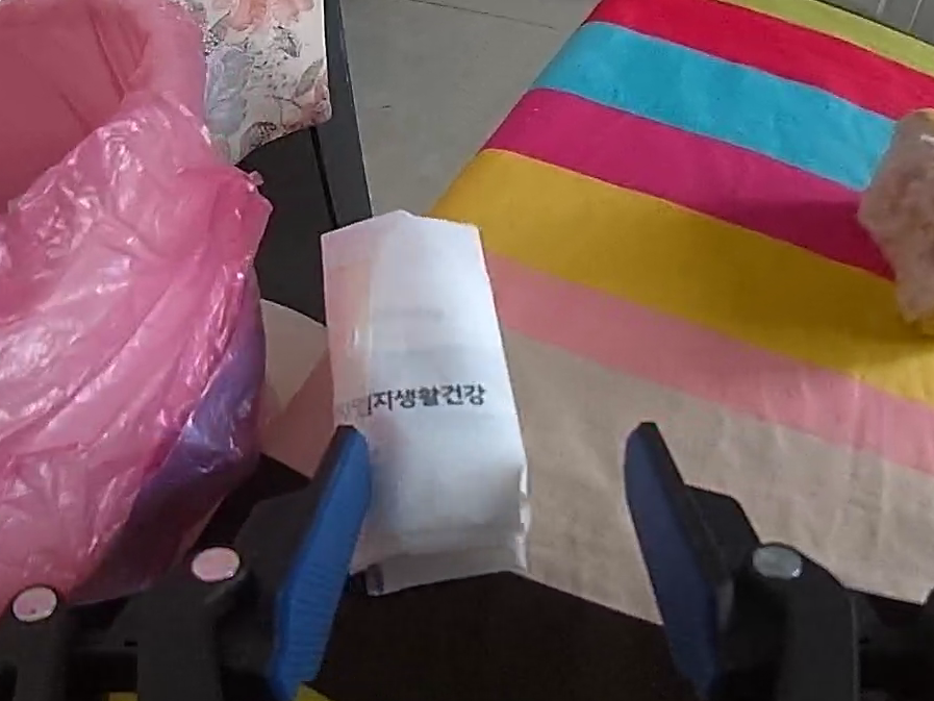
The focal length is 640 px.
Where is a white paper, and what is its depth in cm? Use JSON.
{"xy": [417, 352], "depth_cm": 13.9}
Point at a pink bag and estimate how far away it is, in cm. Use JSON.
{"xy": [6, 240], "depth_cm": 7.5}
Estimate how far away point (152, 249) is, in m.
0.109
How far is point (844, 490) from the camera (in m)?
0.144
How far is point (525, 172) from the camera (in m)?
0.218
